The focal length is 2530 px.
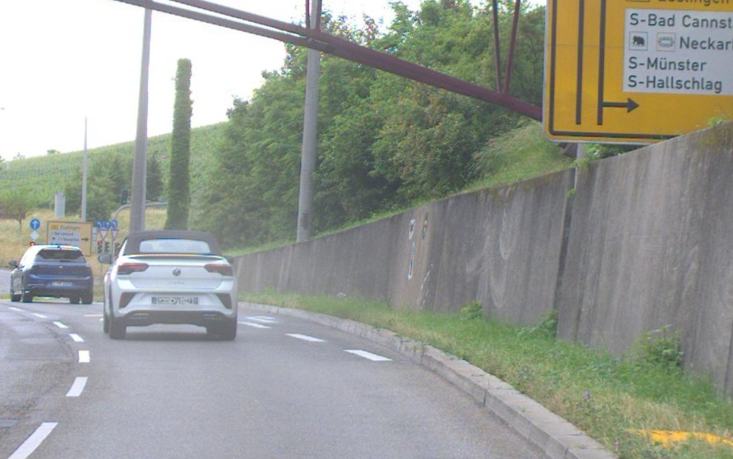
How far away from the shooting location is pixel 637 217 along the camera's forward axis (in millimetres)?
25996

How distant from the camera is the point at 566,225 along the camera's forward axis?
31114 millimetres

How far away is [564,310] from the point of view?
30438 millimetres

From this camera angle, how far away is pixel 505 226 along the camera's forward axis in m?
36.9

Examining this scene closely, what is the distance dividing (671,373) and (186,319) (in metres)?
14.4

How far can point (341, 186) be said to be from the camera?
214 ft

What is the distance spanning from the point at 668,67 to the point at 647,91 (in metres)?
0.34

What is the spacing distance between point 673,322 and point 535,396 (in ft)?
5.74

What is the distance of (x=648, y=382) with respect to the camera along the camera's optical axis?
20701 millimetres

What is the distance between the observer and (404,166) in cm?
5821

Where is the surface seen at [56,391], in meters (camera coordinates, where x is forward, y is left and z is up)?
(23.19, 2.84, -1.47)

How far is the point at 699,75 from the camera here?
27365 mm

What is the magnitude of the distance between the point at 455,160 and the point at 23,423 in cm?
3399

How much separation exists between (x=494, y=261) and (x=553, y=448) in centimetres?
1978

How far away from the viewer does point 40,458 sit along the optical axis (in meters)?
16.5

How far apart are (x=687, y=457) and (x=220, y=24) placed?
3104cm

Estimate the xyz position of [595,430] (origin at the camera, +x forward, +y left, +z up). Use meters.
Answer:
(18.01, -1.62, -1.42)

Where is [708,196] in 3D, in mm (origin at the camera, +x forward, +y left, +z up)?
(21847, -2938, 282)
